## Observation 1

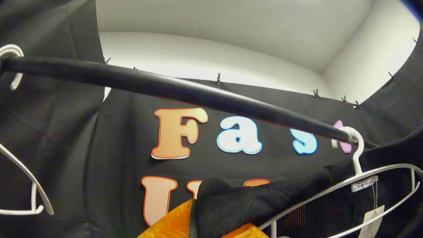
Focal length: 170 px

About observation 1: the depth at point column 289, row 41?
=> About 1.75 m
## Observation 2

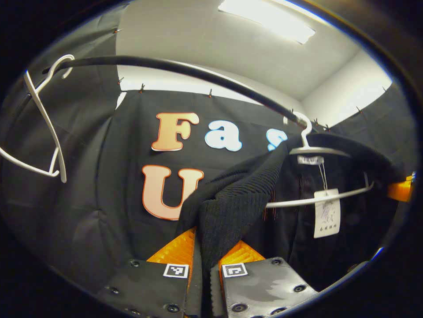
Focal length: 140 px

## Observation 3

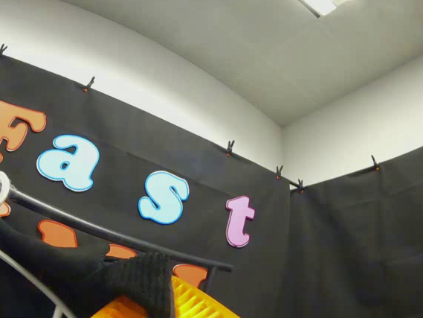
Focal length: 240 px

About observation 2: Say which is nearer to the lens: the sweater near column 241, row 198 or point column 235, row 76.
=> The sweater near column 241, row 198
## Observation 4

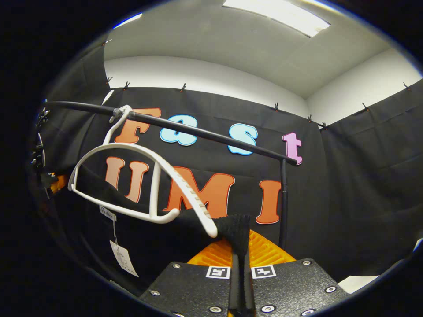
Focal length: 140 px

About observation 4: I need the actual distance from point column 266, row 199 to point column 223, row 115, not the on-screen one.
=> About 0.67 m
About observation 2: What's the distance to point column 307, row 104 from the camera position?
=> About 1.74 m
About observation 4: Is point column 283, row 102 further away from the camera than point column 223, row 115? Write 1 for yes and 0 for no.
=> 1
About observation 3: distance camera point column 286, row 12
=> About 1.59 m
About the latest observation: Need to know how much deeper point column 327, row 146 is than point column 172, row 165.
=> About 0.17 m
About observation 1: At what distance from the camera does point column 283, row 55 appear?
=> About 1.91 m
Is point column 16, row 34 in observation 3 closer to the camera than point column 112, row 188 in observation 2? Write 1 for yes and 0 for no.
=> 0
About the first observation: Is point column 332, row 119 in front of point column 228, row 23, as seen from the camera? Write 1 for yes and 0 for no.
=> 1
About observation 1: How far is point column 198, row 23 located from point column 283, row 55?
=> About 1.17 m
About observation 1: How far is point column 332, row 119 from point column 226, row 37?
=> About 1.57 m
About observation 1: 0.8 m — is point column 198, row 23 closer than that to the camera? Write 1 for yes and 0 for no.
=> 0
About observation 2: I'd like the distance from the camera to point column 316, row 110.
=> About 1.56 m
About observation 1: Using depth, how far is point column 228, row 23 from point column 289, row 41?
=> About 0.80 m
